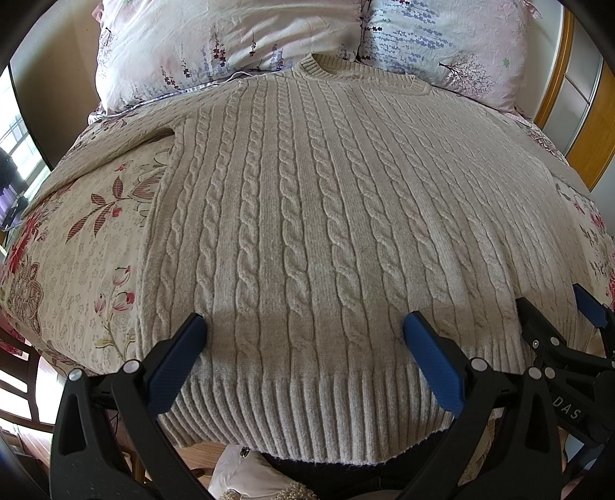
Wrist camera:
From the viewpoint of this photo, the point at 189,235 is 14 centimeters away.
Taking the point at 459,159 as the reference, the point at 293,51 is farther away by 9 centimeters.
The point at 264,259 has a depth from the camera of 13 centimeters.
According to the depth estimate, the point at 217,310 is 11 centimeters from the camera.
